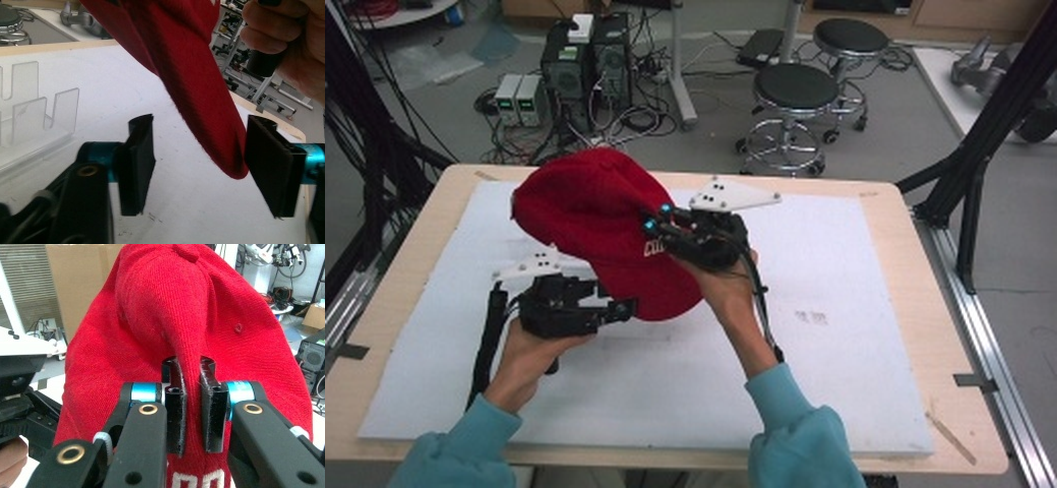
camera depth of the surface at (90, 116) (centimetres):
33.7
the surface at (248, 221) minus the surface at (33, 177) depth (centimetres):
3.7
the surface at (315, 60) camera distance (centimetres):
17.0
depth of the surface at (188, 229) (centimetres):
22.6
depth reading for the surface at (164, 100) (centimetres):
46.7
